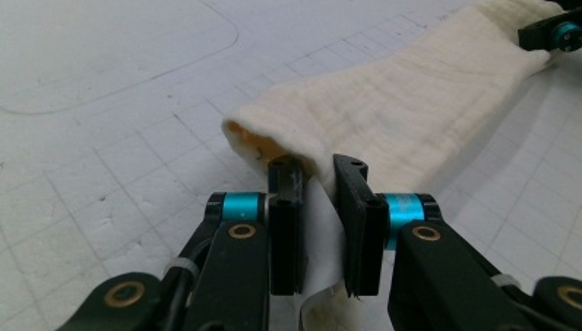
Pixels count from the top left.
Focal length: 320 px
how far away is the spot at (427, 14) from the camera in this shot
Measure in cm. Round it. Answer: It's 29 cm away.
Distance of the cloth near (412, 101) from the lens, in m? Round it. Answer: It's 0.17 m away.
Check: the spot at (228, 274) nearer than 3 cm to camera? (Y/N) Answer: N
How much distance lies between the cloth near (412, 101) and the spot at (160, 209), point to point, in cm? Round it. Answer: About 14 cm apart.
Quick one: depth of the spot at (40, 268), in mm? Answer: 105 mm, roughly.
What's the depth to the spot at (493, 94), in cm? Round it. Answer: The camera is 19 cm from the spot at (493, 94).
